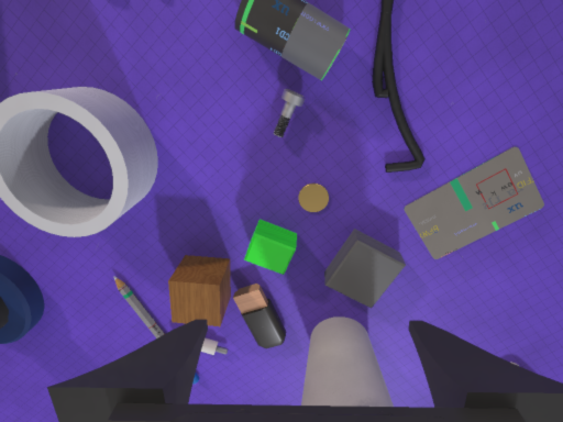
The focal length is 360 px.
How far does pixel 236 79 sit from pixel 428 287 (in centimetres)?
22.1

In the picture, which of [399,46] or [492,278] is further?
[492,278]

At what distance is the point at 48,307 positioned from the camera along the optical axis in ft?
1.09

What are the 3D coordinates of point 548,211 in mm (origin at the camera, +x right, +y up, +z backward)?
(196, 0, -262)

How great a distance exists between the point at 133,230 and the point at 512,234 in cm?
29.9

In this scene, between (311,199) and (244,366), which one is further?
(244,366)

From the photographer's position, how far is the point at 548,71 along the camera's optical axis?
0.744 feet

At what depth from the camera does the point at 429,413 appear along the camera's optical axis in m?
0.09

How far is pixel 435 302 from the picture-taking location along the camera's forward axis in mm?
299

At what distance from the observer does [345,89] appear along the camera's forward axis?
0.24m

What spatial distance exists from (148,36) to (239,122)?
80 mm

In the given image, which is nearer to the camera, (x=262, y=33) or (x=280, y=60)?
(x=262, y=33)

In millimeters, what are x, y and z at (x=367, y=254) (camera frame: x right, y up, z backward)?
(63, -32, -262)

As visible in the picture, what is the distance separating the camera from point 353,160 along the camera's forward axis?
258mm

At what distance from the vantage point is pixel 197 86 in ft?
0.81

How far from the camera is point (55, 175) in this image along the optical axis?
27.5cm

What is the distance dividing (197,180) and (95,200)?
8.4cm

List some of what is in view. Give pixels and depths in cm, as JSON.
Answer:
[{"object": "battery", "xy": [294, 32], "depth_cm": 20.0}, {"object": "coin", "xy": [313, 197], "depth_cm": 26.9}, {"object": "cup", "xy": [343, 367], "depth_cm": 25.3}, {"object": "block", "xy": [272, 246], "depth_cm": 25.9}, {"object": "bolt", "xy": [287, 110], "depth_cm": 23.7}]
